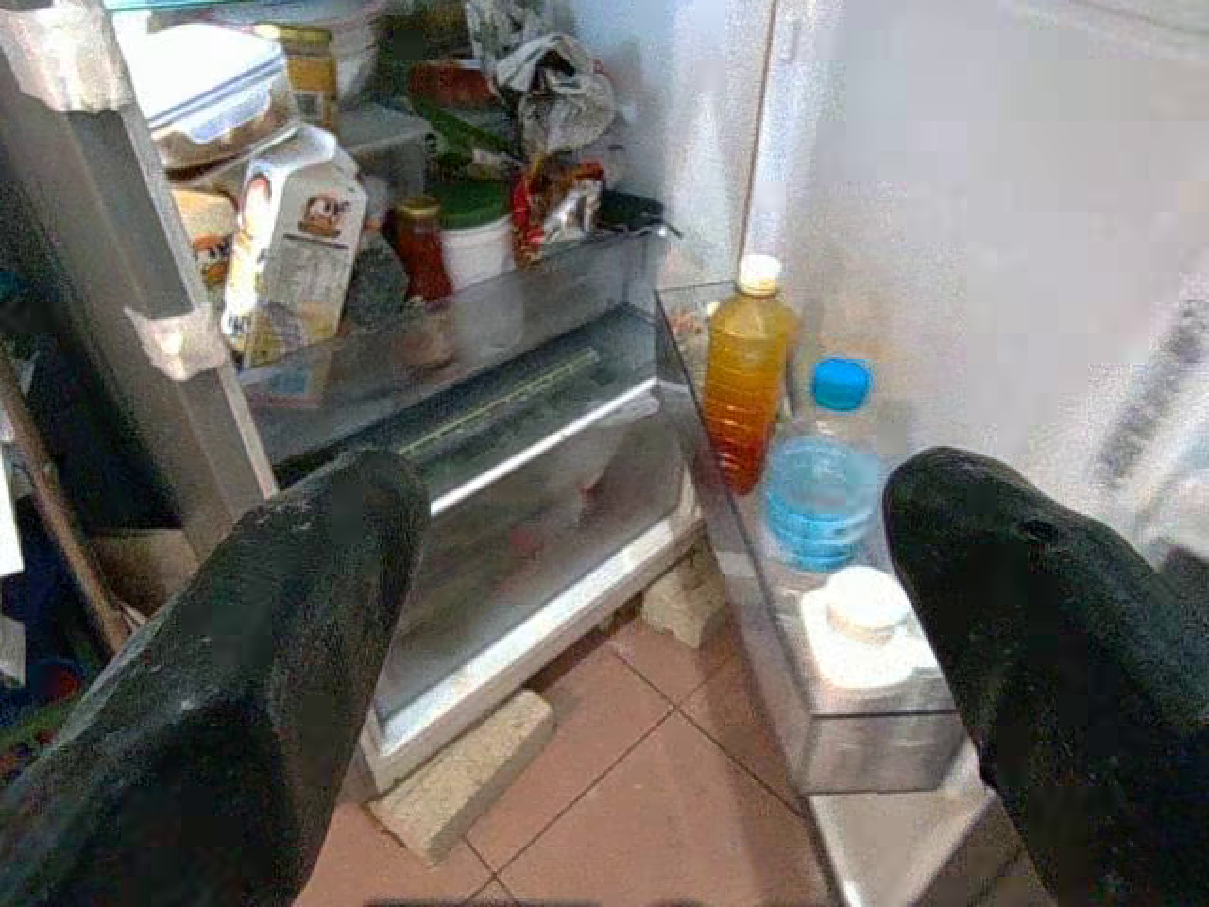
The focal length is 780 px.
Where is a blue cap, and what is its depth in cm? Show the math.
Position in the image: (841, 378)
Opposite edges: (813, 384), (869, 384)
Size in pixels = 869 - 813 = 56 px
Actual size ~ 3.1 cm
Depth = focal length * actual size / size in pixels = 780 * 3.1 / 56 = 43.2 cm
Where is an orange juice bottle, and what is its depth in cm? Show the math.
Position in the image: (752, 329)
Opposite edges: (721, 464), (770, 256)
Size in pixels = sqrt((770 - 721)**2 + (464 - 256)**2) = 214 px
Actual size ~ 15.8 cm
Depth = focal length * actual size / size in pixels = 780 * 15.8 / 214 = 57.6 cm
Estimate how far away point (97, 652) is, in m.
0.731
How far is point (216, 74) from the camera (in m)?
0.533
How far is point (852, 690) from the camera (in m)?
0.392
